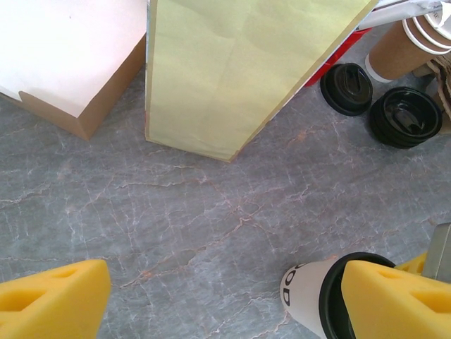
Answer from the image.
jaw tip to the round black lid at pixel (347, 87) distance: 41.1 centimeters
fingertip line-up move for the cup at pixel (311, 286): 8.1 centimeters right, 13.9 centimeters down
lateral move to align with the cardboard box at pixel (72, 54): 17.4 centimeters left
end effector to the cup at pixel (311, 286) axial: 11.8 centimeters
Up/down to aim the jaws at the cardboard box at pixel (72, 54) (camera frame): up
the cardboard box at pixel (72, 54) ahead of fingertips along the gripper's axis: 26.5 centimeters
